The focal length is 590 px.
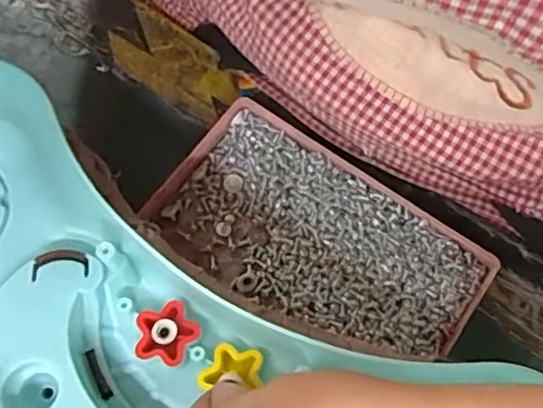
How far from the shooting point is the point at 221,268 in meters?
0.299

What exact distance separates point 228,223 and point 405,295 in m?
0.096

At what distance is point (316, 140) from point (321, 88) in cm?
6.0

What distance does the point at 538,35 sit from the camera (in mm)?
148

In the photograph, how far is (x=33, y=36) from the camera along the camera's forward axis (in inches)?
14.24

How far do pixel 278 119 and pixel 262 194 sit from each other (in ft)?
0.138

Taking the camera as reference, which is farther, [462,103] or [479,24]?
[462,103]

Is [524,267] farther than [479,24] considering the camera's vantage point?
Yes

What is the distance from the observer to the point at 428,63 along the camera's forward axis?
0.227 metres

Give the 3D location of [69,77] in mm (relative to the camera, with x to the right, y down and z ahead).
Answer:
(-114, -73, 358)

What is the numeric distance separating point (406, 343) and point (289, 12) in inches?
6.19

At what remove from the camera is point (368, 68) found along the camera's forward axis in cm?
24.5

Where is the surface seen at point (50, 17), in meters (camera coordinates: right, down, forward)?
(-0.127, -0.109, 0.365)

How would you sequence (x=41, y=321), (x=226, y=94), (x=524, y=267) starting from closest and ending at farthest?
(x=41, y=321)
(x=524, y=267)
(x=226, y=94)

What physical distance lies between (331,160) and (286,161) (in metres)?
0.024

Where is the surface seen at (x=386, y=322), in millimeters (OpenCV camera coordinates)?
(55, 56, 277)

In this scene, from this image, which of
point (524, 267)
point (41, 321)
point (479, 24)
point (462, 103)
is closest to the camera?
point (479, 24)

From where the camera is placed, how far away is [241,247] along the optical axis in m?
0.303

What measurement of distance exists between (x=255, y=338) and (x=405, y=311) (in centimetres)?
7.2

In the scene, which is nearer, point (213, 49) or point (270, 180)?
point (270, 180)

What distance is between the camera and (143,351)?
0.830 ft

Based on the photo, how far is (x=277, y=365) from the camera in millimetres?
251

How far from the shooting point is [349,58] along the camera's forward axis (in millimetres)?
246
